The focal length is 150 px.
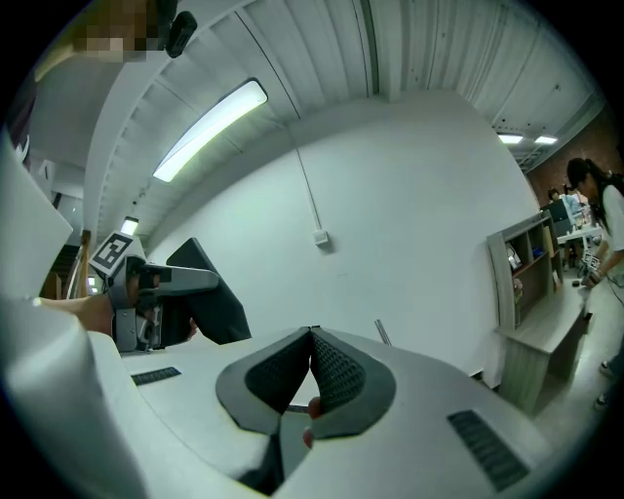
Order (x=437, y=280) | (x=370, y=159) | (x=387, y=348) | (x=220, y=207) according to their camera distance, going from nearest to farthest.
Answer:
(x=387, y=348), (x=437, y=280), (x=370, y=159), (x=220, y=207)

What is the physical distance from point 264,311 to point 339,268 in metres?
0.645

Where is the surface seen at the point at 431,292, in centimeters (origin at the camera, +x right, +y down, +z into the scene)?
(73.6, 26.6, 74.7)

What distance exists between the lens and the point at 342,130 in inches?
43.41

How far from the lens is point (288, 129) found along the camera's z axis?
1.281 meters

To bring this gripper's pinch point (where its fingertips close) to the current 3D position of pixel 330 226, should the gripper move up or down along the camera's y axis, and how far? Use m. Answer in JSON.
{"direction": "up", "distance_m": 0.212}

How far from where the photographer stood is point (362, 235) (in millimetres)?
924

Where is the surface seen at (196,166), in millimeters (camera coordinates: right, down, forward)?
(-1399, -1012, 1363)

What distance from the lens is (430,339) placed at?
2.281 feet

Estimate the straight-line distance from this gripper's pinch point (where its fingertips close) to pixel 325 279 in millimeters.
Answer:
857

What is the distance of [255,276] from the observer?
3.619 feet

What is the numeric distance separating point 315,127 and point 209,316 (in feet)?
5.426

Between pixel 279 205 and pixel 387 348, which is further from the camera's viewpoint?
pixel 279 205

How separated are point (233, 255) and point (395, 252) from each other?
49.61 inches

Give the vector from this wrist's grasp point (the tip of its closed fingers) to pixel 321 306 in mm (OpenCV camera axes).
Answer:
(65, 318, 819)

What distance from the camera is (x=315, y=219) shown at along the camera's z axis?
1029 mm

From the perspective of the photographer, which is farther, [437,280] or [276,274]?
[276,274]

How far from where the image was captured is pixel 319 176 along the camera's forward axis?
1080 mm

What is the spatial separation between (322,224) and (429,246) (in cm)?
72.6

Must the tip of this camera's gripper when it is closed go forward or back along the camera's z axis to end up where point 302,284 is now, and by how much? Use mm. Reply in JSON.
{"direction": "forward", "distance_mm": 878}

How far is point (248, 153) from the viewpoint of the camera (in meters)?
1.388

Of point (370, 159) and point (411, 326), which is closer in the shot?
point (411, 326)

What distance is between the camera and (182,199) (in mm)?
1697

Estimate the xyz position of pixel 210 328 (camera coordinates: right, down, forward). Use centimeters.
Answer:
(-13.0, 10.1, 15.2)

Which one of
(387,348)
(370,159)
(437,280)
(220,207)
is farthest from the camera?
(220,207)

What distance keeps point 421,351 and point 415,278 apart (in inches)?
19.04

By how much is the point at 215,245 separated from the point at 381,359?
62.12 inches
